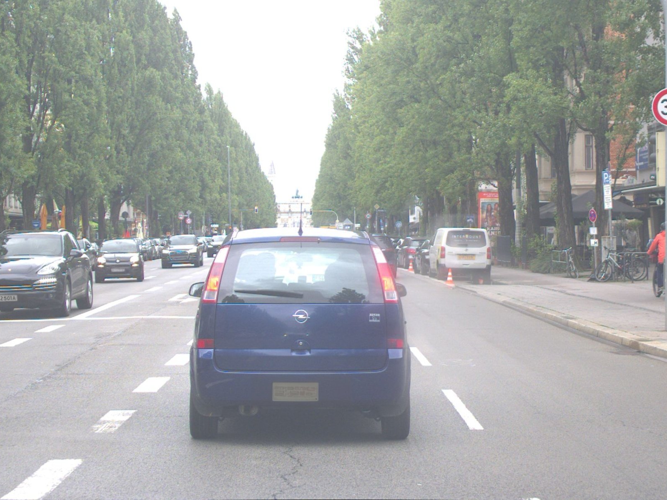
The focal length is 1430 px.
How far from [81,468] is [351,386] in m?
1.92

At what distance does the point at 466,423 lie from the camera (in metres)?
12.1

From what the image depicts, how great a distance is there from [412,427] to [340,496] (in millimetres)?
1760

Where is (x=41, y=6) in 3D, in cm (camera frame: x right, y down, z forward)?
(-1580, -1311, 7732)

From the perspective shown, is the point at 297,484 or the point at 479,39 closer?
the point at 297,484

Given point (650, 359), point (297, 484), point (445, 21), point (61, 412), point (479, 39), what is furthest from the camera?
point (445, 21)

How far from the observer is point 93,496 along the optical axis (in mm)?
8550

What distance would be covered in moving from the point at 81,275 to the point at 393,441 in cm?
1745

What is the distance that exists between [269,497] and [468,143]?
2667 inches

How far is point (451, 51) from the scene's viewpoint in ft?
204

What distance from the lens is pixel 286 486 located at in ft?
30.8

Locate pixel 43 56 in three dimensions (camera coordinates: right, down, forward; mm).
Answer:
(-15944, -10578, 78528)

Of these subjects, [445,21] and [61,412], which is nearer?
[61,412]

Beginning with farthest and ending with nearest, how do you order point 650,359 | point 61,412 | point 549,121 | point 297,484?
point 549,121, point 650,359, point 61,412, point 297,484

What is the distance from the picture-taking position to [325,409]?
992 cm

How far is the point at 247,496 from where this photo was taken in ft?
28.4

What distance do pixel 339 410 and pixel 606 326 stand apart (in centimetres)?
1458

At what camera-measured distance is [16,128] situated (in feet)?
226

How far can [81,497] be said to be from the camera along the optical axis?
8449mm

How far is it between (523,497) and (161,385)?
7.03m

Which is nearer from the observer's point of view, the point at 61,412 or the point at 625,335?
the point at 61,412

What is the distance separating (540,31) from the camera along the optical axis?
159ft

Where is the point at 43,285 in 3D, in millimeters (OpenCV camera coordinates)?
(-5486, 672, 26999)
